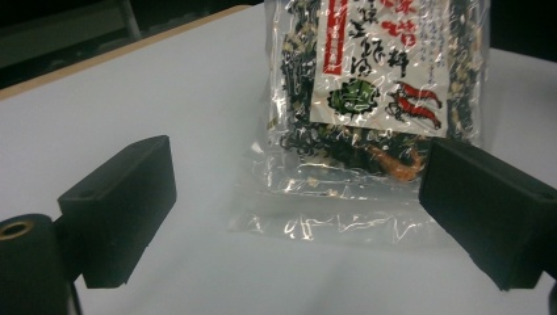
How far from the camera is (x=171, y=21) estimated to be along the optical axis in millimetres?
2279

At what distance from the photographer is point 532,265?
6.3cm

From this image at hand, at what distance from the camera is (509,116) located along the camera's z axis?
291 millimetres

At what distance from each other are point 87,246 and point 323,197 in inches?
6.67

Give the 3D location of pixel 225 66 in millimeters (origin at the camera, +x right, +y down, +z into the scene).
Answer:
(-69, -118, 368)

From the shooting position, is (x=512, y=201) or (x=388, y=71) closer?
(x=512, y=201)

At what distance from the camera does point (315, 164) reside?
0.758 ft

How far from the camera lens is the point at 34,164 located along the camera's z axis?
0.784 ft

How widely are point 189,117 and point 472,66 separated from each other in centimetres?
24.7

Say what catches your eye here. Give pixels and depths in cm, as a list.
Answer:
- bag (367, 84): 20.1 cm

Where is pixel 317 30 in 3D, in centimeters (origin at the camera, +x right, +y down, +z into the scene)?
(2.8, -9.1, 20.4)

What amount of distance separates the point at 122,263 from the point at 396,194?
0.627 ft

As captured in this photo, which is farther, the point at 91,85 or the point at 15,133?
the point at 91,85

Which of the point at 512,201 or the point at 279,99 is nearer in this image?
the point at 512,201

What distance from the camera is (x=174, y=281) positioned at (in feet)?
0.550

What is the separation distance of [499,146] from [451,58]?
4.27 inches

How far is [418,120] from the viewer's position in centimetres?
19.9

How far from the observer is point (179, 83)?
0.336 meters
